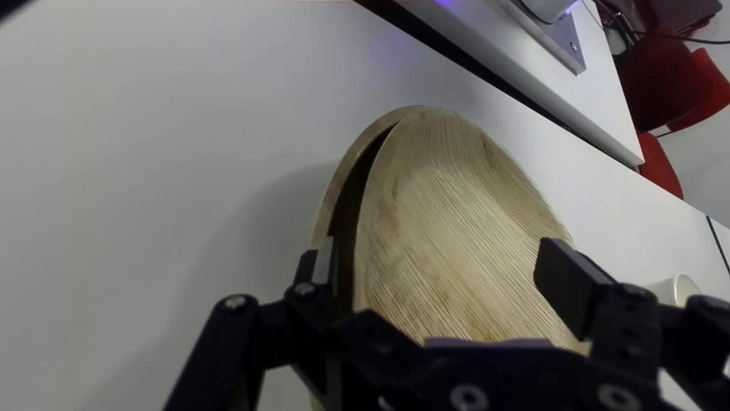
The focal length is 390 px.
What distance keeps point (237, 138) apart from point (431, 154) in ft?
0.41

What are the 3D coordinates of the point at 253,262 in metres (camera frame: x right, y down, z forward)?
(-0.055, 0.030, 0.202)

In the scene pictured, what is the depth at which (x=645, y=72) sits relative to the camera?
1.38 metres

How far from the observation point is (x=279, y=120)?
0.796 ft

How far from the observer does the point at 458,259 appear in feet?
0.82

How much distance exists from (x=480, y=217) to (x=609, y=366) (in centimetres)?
20.6

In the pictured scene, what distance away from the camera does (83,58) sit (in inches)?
7.38

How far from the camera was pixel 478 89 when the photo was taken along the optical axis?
41.0 cm

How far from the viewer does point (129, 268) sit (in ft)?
0.55

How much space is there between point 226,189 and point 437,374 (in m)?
0.16

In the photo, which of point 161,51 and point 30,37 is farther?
point 161,51

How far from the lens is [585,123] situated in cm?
53.1

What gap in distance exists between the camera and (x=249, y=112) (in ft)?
0.76

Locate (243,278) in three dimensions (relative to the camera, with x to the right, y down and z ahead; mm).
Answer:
(-58, 37, 196)

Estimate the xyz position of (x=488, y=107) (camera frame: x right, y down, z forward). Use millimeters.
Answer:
(135, -102, 409)

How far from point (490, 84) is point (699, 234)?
57.8 cm

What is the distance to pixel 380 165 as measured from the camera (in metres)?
0.20

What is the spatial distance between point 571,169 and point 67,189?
0.49 metres

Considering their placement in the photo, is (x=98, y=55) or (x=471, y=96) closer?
(x=98, y=55)

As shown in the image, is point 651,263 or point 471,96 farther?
point 651,263

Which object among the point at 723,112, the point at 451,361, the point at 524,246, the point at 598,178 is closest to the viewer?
the point at 451,361

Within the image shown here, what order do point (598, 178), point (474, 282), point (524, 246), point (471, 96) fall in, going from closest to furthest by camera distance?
point (474, 282) < point (524, 246) < point (471, 96) < point (598, 178)
